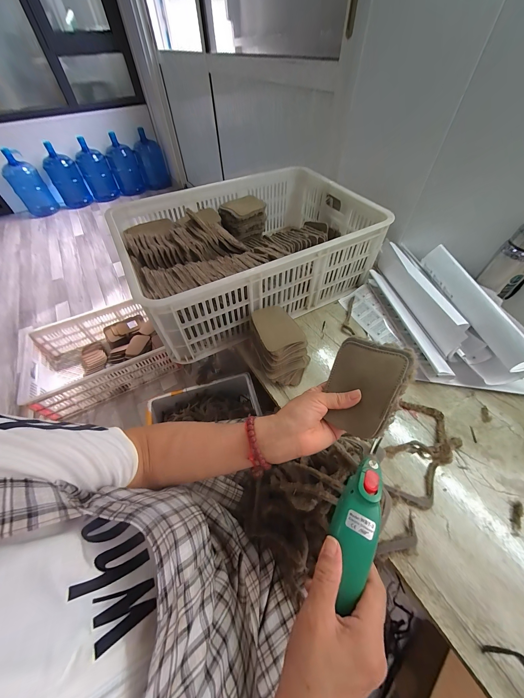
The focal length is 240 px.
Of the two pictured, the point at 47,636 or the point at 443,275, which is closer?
the point at 47,636

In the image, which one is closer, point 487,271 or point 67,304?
point 487,271

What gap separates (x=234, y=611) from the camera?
252 millimetres

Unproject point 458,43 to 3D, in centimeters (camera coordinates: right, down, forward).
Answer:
(63.9, -99.3, 78.6)

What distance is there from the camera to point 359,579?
224 mm

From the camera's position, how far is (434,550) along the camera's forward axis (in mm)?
364

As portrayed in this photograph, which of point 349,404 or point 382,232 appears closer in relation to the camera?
point 349,404

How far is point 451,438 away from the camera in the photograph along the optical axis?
45.7 cm

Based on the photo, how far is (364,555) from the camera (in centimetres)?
23.3

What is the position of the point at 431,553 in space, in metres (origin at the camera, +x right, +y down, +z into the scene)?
(0.253, 0.305, 0.362)

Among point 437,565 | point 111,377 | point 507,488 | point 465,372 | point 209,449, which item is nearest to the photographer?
point 209,449

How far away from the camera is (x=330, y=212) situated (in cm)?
78.6

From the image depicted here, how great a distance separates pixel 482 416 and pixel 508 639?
32.2cm

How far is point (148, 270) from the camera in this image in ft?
1.604

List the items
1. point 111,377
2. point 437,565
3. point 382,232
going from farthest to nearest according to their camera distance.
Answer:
point 111,377 > point 382,232 > point 437,565

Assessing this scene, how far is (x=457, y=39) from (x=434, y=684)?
179.5 centimetres

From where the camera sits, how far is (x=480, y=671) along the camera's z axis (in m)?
0.295

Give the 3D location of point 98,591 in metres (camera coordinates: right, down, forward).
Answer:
(-0.116, 0.172, 0.172)

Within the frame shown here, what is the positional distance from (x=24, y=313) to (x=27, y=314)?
0.015 metres

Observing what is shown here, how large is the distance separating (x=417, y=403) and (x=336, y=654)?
43.2cm

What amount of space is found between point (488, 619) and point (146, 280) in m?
0.735

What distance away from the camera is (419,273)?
2.159 ft

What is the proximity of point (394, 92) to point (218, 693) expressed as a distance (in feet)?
4.901
